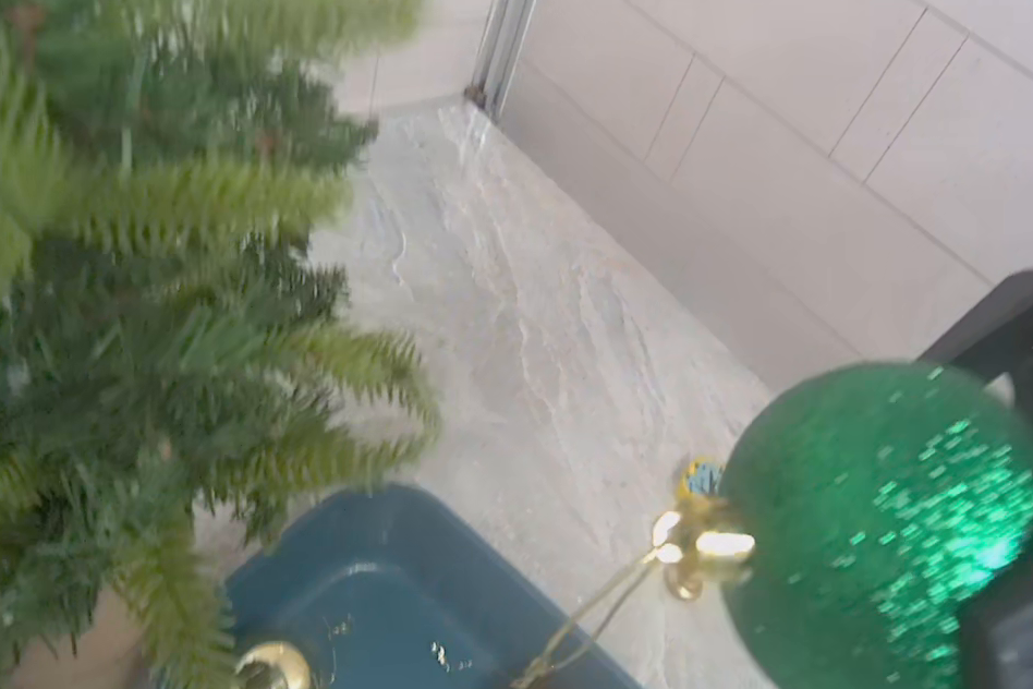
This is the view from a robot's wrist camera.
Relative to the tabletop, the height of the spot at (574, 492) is 0 mm.
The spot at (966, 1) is 309 mm above the tabletop.
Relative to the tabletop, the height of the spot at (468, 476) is 0 mm.
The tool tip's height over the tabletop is 321 mm.
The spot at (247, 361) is 250 mm above the tabletop.
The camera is 417 mm above the tabletop.
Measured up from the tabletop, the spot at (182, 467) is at 238 mm.
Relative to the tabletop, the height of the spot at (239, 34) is 329 mm.
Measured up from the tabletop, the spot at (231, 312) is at 250 mm.
